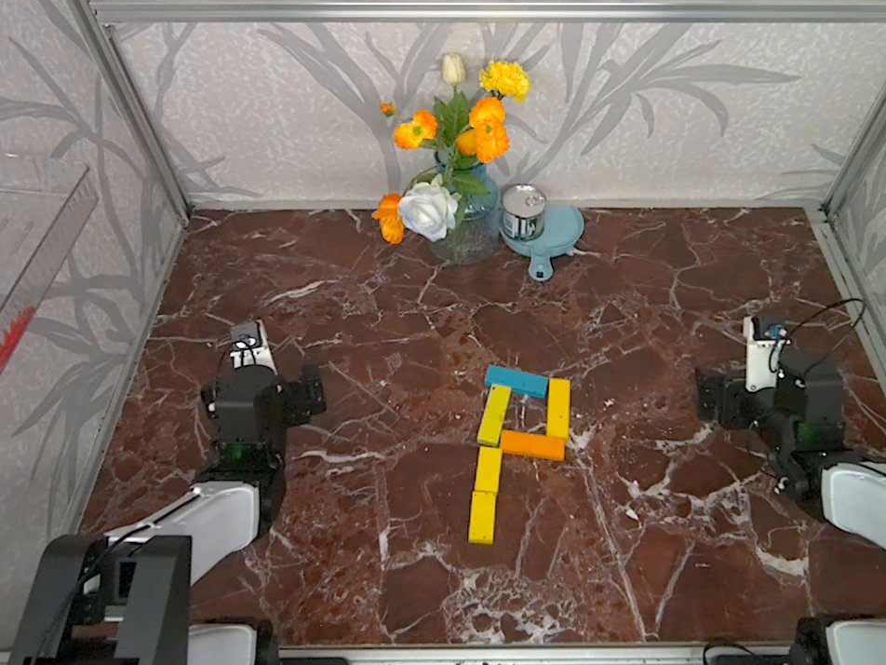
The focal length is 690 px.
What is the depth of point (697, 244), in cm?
118.1
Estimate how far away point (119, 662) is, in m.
0.430
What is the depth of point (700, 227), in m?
1.209
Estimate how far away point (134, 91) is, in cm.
105.3
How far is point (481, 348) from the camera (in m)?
1.048
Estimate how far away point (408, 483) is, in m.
0.910
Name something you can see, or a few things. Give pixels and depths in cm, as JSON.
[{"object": "orange block", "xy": [515, 442], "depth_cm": 93.8}, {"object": "teal long block", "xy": [525, 383], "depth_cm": 99.3}, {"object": "yellow block", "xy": [493, 416], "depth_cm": 95.9}, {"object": "yellow block", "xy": [489, 456], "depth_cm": 92.1}, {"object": "flower bouquet in vase", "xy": [454, 204], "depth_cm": 84.9}, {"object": "metal tin can", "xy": [525, 204], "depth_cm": 116.2}]
